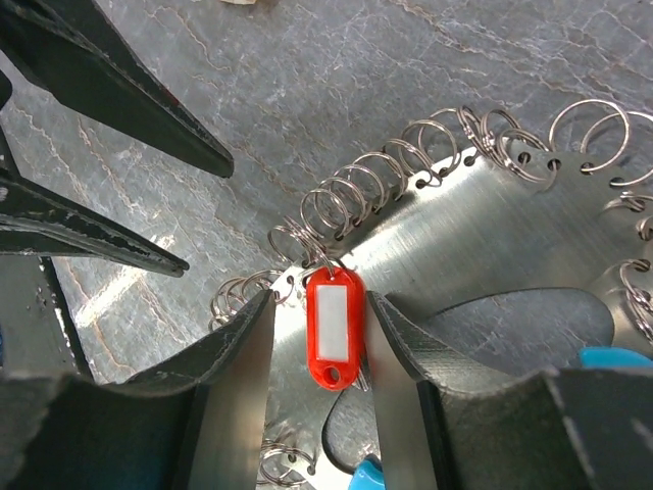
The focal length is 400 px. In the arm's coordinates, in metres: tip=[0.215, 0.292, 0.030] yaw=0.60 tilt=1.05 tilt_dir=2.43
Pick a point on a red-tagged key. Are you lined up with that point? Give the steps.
Red-tagged key: at (334, 298)
Going straight down, the gripper lands at: (329, 301)
Gap right in the image ≈ 0.002 m
Gap up in the image ≈ 0.001 m
Image right, in the arm's axes = (cos(yaw), sin(yaw)) = (cos(0.60), sin(0.60)) = (0.825, 0.565)
Image up, in the arm's axes = (-sin(yaw), cos(yaw)) = (-0.565, 0.825)
Move = gap right · image right + gap up · image up = 0.002 · (0.825, 0.565) + 0.001 · (-0.565, 0.825) = (0.001, 0.002) m
Goal = tip + move = (0.215, 0.292) + (0.001, 0.002) = (0.216, 0.294) m
Distance to move = √(0.001² + 0.002²) = 0.002 m
Lined up (within 0.02 m)? 0.002 < 0.02, so yes
